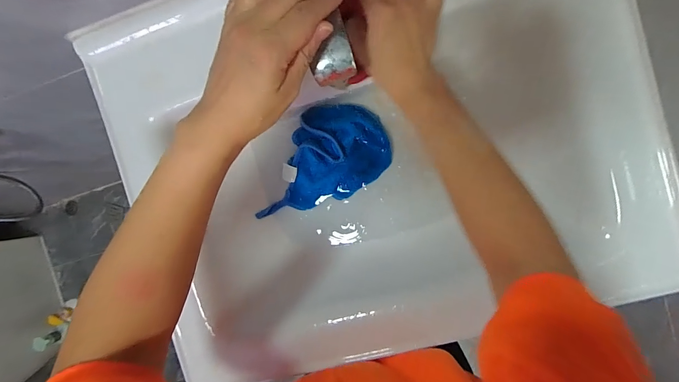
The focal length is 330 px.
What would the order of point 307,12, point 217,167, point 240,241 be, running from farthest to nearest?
1. point 240,241
2. point 217,167
3. point 307,12

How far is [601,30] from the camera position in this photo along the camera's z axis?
0.34 meters

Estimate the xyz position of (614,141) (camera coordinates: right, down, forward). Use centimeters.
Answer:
(30.0, -5.4, 36.1)

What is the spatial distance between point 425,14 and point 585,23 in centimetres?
17.4

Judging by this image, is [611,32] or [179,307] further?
[611,32]

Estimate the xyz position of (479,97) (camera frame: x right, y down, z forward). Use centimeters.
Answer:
(19.1, -12.7, 45.5)

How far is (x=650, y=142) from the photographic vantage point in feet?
1.11

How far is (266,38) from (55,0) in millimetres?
319

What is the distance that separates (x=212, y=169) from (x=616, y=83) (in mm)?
411

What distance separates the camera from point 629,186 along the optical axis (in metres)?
0.36

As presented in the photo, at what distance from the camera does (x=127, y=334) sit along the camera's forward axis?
249 millimetres

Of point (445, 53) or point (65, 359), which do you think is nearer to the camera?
point (65, 359)

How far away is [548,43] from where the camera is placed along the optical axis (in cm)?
38.1

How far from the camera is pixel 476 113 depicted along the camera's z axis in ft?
1.52

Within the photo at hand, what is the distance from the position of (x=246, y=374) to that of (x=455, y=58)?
50.1 cm

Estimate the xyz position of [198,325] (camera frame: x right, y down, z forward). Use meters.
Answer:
(-0.184, 0.175, 0.434)

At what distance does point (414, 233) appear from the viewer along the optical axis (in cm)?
47.7

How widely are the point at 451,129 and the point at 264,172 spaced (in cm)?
29.2

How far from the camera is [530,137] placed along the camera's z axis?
423mm

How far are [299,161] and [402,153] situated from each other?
0.507 ft

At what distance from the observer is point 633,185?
354mm

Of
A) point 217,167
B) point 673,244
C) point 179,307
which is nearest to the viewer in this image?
point 217,167

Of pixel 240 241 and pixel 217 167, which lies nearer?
pixel 217 167
